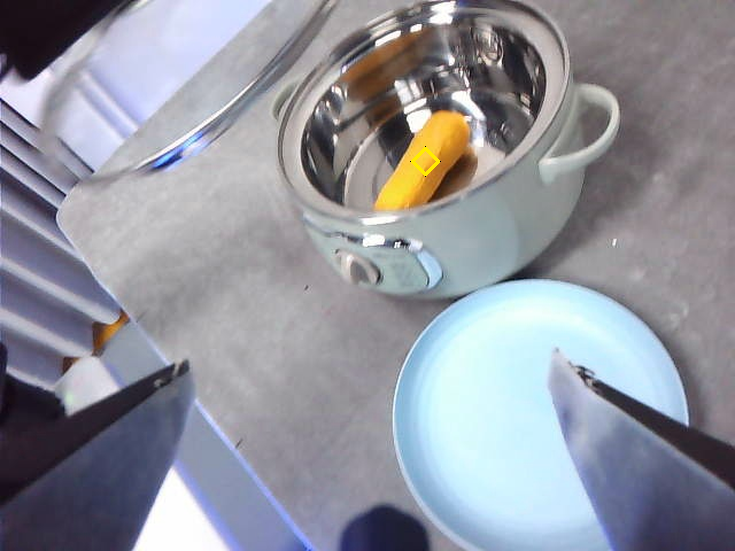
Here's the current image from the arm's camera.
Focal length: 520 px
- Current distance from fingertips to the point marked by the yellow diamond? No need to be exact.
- 33 centimeters
